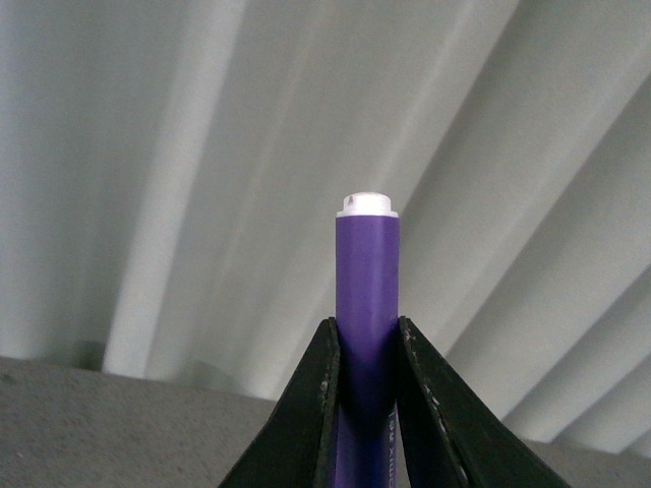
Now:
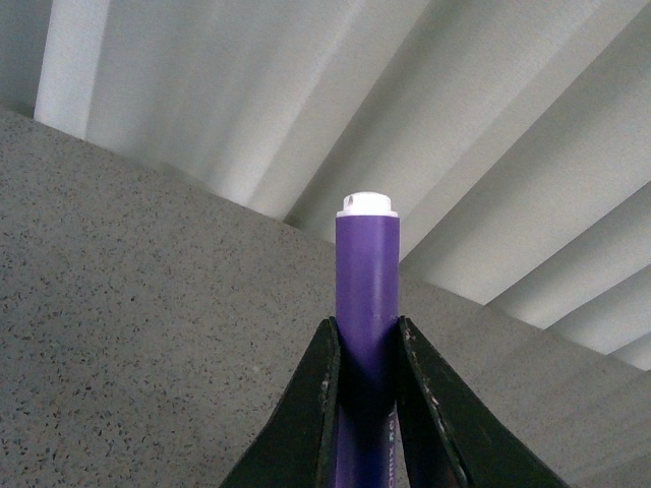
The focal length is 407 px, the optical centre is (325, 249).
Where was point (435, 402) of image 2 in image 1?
on the gripper
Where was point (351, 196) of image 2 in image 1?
moved
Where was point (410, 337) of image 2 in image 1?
on the gripper
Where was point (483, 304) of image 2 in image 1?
hidden
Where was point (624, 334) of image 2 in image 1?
[627, 435]
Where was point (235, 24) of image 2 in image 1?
[246, 282]
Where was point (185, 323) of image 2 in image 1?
out of view
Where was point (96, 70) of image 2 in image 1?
[151, 339]
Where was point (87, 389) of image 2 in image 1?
out of view
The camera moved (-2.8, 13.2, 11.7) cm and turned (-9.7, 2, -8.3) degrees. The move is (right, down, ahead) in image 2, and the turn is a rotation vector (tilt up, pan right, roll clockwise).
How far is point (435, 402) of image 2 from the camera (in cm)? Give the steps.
In image 1: it moves with the camera, so can't triangulate
Estimated depth ≈ 7.0 cm
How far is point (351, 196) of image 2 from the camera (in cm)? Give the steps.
In image 1: it moved, so can't triangulate
Estimated depth ≈ 9.6 cm
